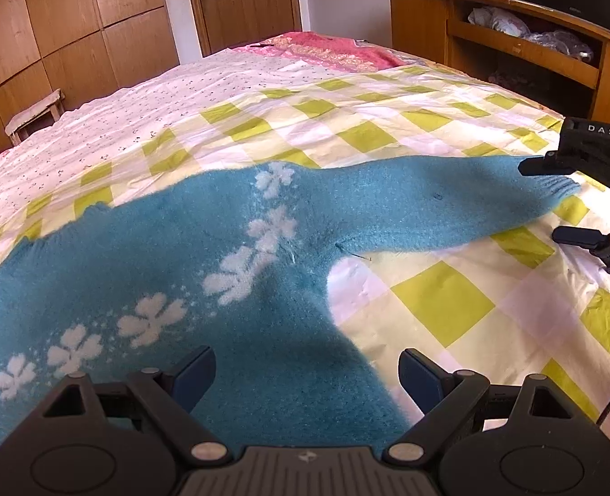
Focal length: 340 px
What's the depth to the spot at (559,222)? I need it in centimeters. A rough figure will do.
27 centimeters

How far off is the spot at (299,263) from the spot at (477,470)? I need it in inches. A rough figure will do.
7 inches

